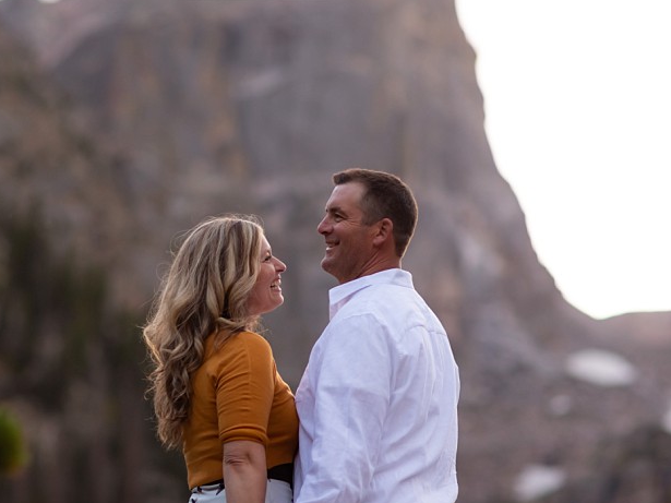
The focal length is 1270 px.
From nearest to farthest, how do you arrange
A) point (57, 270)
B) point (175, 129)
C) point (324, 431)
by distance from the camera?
point (324, 431) < point (57, 270) < point (175, 129)

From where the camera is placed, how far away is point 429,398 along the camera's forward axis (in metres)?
2.91

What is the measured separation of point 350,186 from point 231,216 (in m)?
0.29

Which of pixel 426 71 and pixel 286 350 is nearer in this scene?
pixel 286 350

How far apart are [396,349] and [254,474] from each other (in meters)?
0.42

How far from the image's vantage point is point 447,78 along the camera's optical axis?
5360 centimetres

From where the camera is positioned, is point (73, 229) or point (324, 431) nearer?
point (324, 431)

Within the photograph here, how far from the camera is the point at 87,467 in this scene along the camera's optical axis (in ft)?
95.6

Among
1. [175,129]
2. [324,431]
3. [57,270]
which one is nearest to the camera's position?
[324,431]

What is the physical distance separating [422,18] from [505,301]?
481 inches

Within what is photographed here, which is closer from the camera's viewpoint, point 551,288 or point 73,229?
point 73,229

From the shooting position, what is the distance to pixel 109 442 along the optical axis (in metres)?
30.0

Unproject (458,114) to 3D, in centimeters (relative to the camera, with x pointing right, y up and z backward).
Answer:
(518, 578, -5321)

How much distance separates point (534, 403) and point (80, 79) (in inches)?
846

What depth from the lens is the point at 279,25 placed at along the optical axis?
52094 mm

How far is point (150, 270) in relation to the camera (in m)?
40.2

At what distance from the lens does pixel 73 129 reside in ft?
141

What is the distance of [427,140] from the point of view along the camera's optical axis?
52.6 meters

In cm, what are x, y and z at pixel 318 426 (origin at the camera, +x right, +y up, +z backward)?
(-4, -38, -278)

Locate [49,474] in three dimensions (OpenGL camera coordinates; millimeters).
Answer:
(-6511, -5069, -28826)

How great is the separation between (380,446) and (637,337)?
49.9 metres

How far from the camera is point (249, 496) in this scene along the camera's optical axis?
272cm

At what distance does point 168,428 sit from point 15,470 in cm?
450
